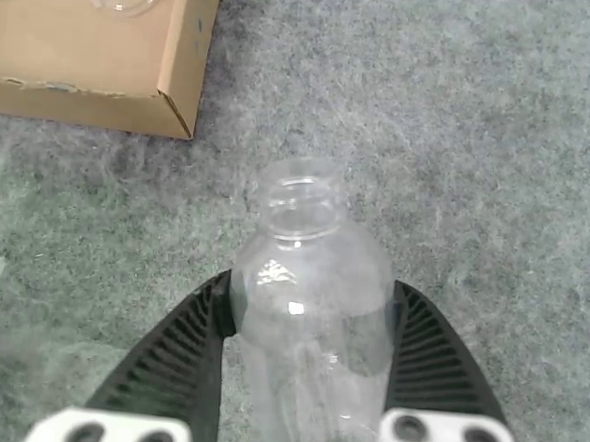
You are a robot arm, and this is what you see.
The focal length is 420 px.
**Question:** Estimate, in the real 3D scene, the distance from the surface at (290,305) to the surface at (314,336). [inches]
**Answer:** 0.5

**Question:** Does the surface at (235,294) or the surface at (313,62) sit farther from the camera?
**Answer:** surface at (313,62)

**Question:** Which sits further from the lens, the surface at (314,336) or the surface at (186,133)?
**Answer:** surface at (186,133)

